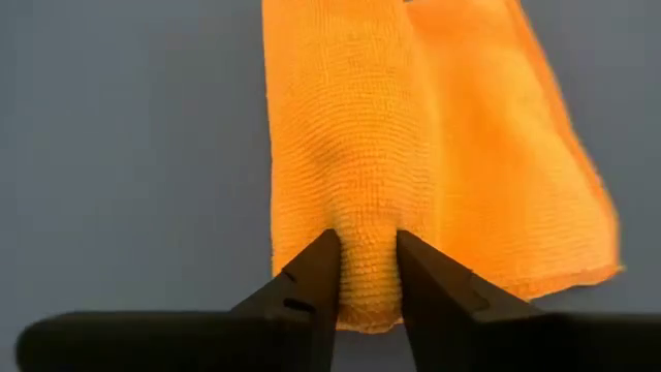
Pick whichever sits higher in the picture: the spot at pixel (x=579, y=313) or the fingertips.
The fingertips.
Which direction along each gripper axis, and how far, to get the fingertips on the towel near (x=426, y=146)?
2.2 cm to the right, 2.9 cm up and 1.6 cm forward.
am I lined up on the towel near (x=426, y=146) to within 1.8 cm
Nope.
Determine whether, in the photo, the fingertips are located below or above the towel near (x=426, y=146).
Below.
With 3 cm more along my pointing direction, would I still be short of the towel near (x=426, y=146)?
Nope.
